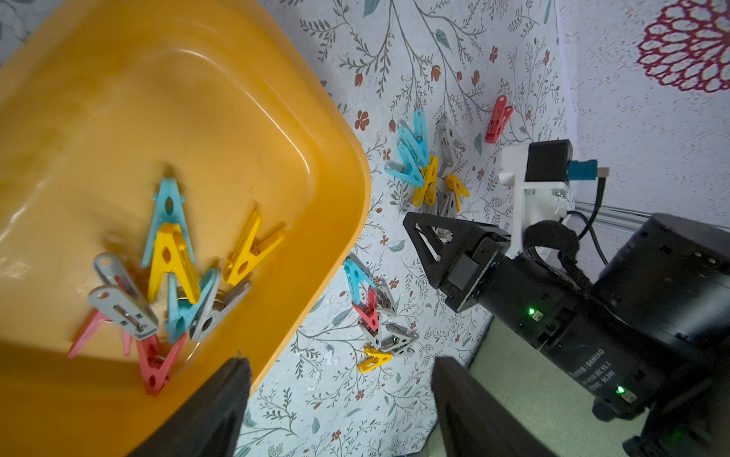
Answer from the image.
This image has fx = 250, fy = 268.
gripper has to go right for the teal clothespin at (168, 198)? no
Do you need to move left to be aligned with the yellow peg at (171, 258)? yes
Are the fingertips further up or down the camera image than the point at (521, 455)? up
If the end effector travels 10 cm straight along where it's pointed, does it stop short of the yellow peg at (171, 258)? no
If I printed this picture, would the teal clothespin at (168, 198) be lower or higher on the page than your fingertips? higher
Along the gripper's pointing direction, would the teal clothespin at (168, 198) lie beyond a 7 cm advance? yes
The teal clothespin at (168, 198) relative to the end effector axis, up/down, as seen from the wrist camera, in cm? 3.1 up
